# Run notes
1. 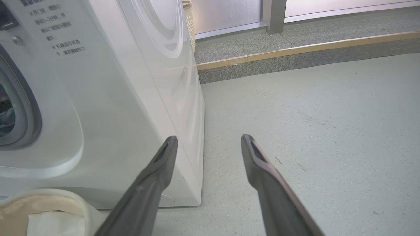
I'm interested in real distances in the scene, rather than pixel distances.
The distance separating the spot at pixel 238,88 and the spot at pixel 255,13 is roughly 521 millimetres.
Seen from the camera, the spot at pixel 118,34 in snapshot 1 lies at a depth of 157 millimetres.
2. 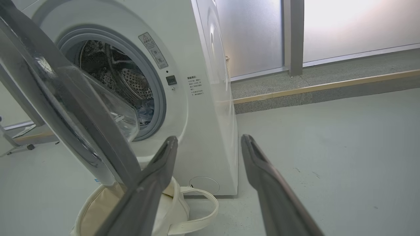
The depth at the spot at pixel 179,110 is 458 millimetres.
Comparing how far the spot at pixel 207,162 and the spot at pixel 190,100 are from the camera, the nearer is the spot at pixel 190,100.
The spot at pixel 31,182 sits 1084 millimetres from the camera.
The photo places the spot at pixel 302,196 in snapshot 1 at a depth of 422 millimetres.
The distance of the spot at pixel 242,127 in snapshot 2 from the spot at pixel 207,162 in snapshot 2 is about 538 millimetres.
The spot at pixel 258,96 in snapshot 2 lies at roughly 1076 millimetres from the camera.
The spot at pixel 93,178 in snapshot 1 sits 299 millimetres from the camera.
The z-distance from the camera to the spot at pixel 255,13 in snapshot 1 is 978 millimetres.
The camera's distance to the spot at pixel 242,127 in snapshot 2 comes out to 1005 millimetres.
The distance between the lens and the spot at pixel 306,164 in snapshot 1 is 484 millimetres.
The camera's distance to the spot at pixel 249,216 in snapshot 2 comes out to 537 millimetres.
